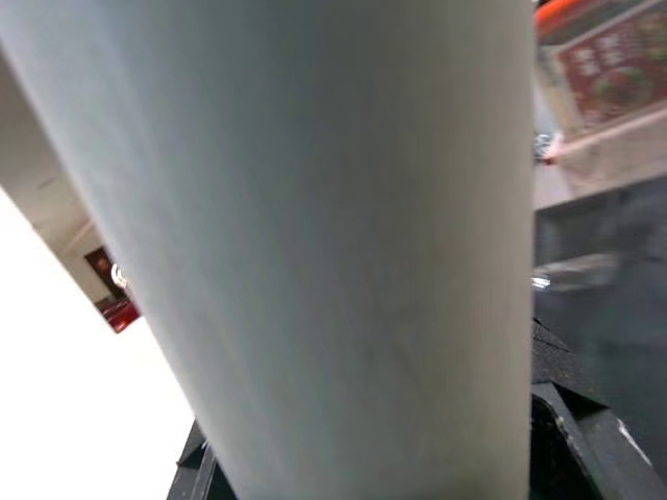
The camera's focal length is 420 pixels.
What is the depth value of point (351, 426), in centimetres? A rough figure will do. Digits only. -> 6
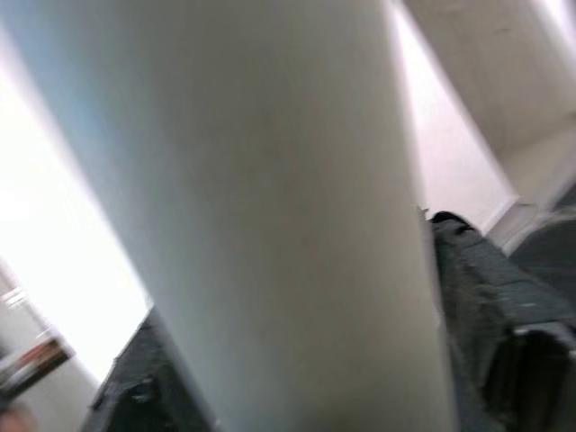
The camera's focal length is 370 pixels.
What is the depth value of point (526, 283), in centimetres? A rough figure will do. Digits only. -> 6
